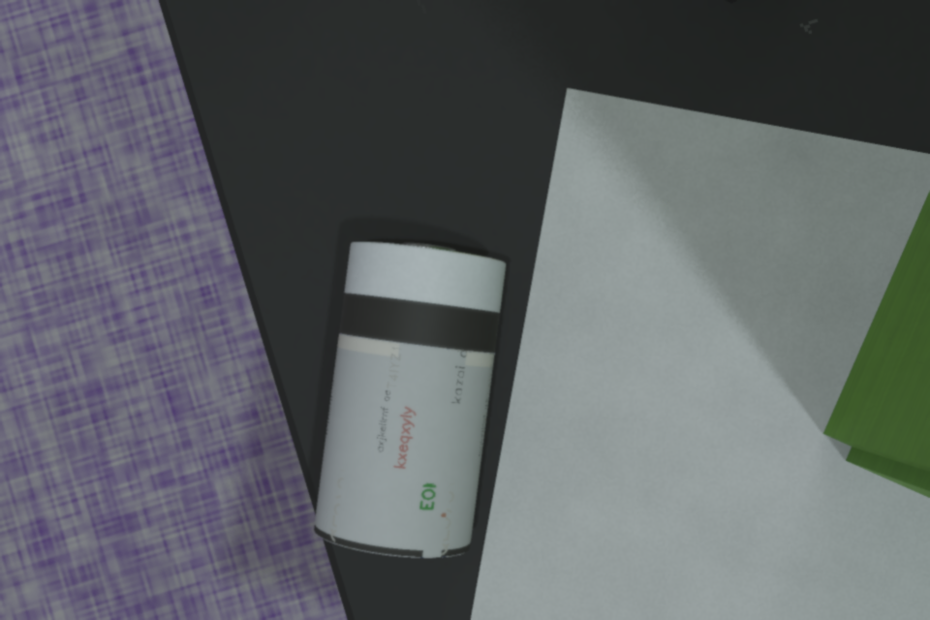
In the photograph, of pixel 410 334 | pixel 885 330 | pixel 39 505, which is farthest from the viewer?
pixel 39 505

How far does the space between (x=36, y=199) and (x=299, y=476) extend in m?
0.338

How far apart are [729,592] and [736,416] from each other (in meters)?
0.040

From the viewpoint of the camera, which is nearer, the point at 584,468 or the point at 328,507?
the point at 328,507

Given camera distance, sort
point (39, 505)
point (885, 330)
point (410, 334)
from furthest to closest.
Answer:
point (39, 505), point (885, 330), point (410, 334)

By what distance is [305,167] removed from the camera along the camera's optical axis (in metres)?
0.242

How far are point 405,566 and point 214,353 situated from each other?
72.9cm

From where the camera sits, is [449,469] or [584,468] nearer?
[449,469]

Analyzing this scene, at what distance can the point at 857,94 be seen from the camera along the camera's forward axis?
24.2 centimetres

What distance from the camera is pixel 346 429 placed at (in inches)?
8.39

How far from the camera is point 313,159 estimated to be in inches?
9.54

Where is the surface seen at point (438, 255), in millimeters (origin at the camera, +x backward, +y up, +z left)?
(-209, 11, 5)

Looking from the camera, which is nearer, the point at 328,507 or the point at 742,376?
the point at 328,507

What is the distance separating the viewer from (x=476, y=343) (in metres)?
0.214

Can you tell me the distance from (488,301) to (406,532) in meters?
0.049

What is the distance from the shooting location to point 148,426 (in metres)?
0.939

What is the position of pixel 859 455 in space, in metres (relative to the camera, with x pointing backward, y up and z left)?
(-0.234, -0.032, -0.087)

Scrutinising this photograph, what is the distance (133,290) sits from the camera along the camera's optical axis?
3.087ft

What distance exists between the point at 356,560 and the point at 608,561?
2.24 inches

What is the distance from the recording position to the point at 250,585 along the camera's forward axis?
3.076 ft

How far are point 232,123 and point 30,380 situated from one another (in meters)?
0.779

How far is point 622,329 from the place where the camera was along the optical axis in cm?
24.1

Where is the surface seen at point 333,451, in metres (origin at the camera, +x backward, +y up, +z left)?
(-0.216, -0.029, 0.027)
